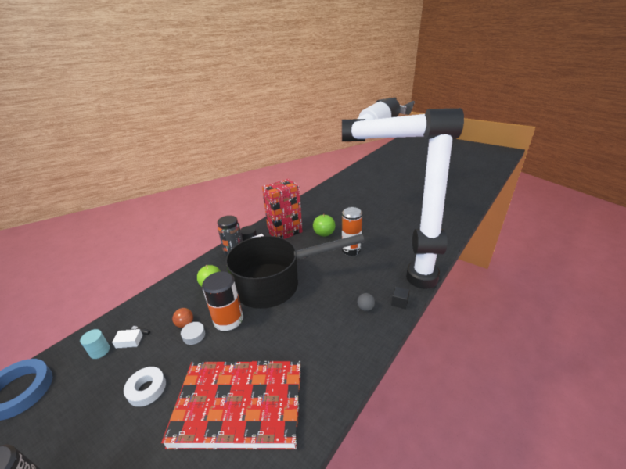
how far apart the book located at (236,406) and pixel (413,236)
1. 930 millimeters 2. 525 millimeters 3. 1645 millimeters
2. 525 millimeters
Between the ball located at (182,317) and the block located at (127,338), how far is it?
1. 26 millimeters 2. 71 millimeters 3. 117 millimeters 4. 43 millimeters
3. 117 millimeters
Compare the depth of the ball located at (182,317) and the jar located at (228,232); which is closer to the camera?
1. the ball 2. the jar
1. the ball
